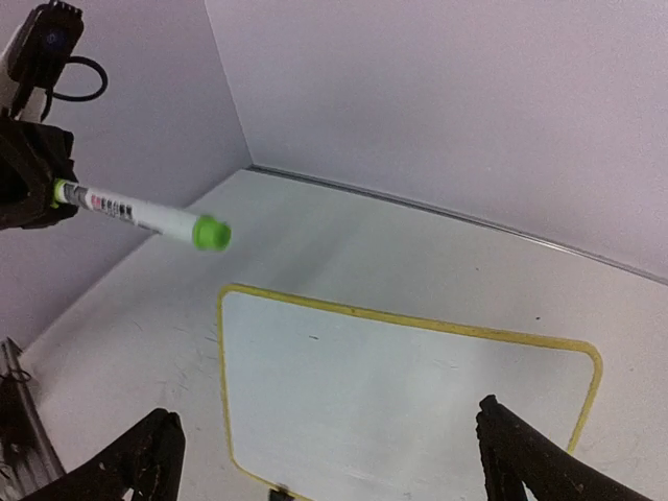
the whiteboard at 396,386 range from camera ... 0.236m
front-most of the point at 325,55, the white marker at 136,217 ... The white marker at 136,217
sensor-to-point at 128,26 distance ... 0.557m
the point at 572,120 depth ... 0.402m
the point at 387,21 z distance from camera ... 0.482m
